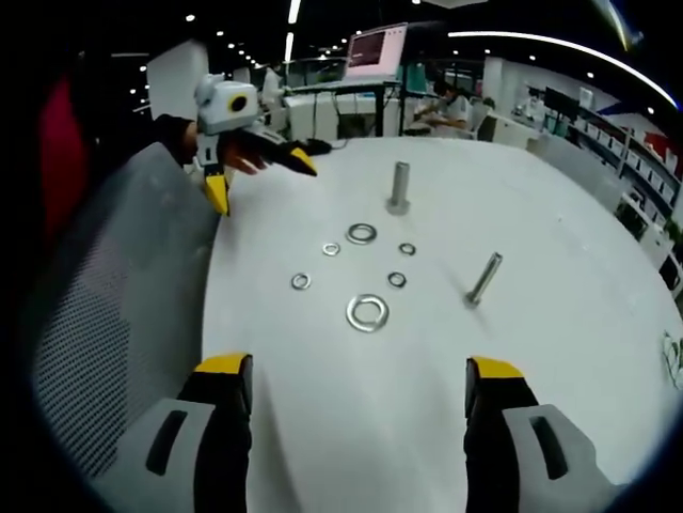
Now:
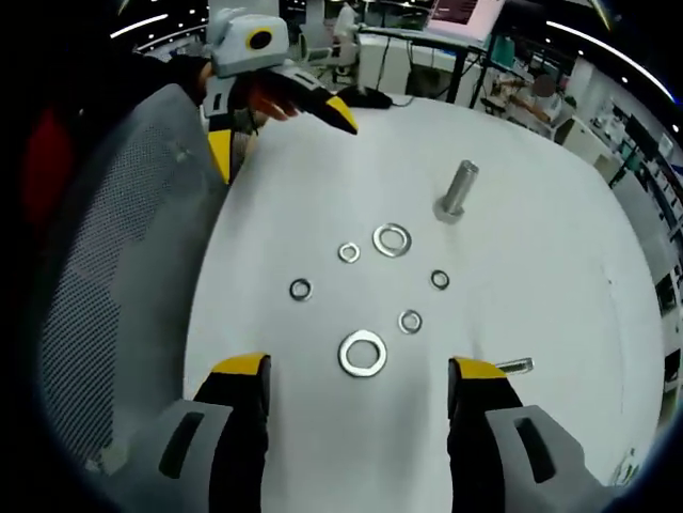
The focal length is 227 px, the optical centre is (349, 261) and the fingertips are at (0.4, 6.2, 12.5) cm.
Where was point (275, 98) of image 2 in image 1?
[247, 155]
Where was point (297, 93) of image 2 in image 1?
[266, 148]
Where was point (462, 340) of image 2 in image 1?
[447, 287]
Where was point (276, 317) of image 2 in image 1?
[285, 305]
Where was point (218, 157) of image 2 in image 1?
[217, 195]
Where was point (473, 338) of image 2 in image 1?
[456, 283]
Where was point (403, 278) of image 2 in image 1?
[378, 255]
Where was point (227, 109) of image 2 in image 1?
[217, 160]
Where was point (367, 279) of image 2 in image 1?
[350, 262]
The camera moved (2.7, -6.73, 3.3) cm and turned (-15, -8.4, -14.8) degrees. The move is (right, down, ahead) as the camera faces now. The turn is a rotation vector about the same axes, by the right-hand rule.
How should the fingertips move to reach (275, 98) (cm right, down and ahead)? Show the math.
Match in image 1: (247, 155)
Lens distortion: too large to triangulate
Estimated depth ≈ 19.0 cm
Right of the camera ≈ -8.0 cm
Down from the camera ≈ -17.6 cm
Offset = (right, down, depth) - fingertips = (-8.0, -17.6, 19.0) - (0.4, 6.2, 12.5) = (-8.4, -23.8, 6.5) cm
Is that point where the fingertips would close? no
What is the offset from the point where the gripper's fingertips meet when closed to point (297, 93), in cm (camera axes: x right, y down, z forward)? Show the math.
Match in image 1: (266, 148)
Lens distortion: too large to triangulate
Estimated depth ≈ 17.3 cm
Right of the camera ≈ -5.1 cm
Down from the camera ≈ -16.4 cm
Offset = (right, down, depth) - fingertips = (-5.1, -16.4, 17.3) - (0.4, 6.2, 12.5) = (-5.5, -22.6, 4.8) cm
Is that point where the fingertips would close? no
